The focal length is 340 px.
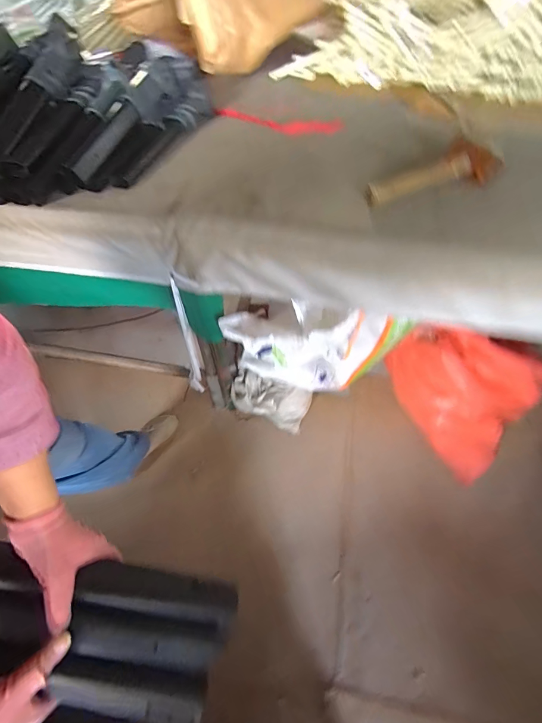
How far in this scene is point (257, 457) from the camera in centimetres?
112.0

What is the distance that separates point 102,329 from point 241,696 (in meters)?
1.212

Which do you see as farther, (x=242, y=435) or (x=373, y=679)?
(x=242, y=435)

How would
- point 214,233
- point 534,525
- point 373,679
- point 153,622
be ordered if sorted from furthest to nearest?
point 534,525
point 373,679
point 214,233
point 153,622

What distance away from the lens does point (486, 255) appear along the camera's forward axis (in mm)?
577

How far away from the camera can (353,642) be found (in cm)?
84.9

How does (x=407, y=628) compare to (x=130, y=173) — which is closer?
(x=130, y=173)

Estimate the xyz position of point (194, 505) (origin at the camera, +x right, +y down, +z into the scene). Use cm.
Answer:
(-23.6, 44.4, 105.1)

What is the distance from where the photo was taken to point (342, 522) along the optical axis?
1.025m

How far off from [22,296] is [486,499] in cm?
156.5

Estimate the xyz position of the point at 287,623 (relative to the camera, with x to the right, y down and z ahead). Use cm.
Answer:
(4.3, 69.4, 90.0)

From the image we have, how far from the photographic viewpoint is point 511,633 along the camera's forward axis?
86.3 centimetres

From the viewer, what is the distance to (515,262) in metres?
0.572

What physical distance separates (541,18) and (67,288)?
130.2 centimetres

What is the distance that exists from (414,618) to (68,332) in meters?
1.430

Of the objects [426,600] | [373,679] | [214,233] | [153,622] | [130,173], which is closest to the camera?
[153,622]

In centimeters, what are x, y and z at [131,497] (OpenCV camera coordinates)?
(-42.9, 42.0, 104.9)

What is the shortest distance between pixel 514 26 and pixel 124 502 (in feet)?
5.206

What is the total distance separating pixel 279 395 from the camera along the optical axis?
1.059 metres

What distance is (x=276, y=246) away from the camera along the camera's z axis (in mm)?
614

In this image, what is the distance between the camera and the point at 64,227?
67.3 cm

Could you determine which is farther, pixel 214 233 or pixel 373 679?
pixel 373 679

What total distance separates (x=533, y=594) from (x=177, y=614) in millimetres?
1043
